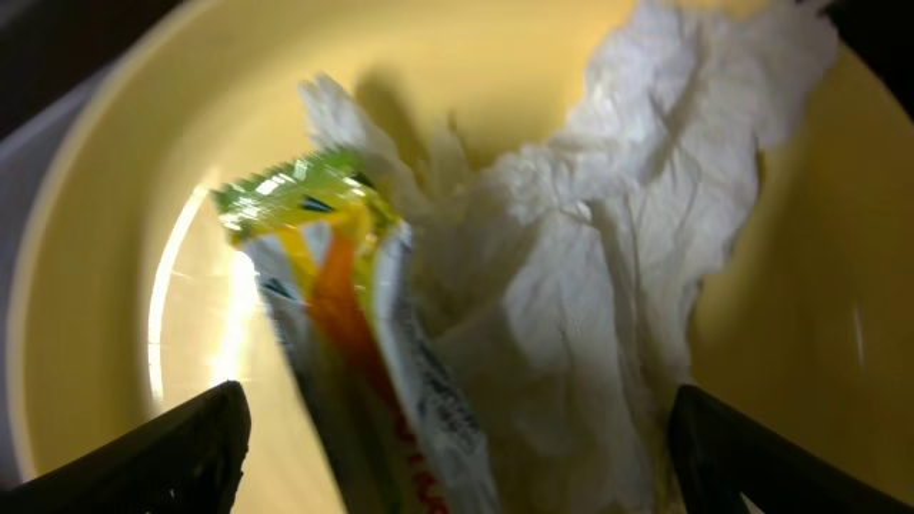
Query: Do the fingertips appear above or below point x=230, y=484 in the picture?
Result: In the picture, the fingertips are above point x=230, y=484.
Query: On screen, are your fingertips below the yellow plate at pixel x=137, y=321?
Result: Yes.
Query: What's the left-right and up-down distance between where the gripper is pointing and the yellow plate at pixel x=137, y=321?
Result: You point straight at the yellow plate after moving 75 millimetres to the left and 11 millimetres up.
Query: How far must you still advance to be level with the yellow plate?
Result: Along the gripper's pointing direction, the yellow plate lies ahead of the fingertips by 21 millimetres.
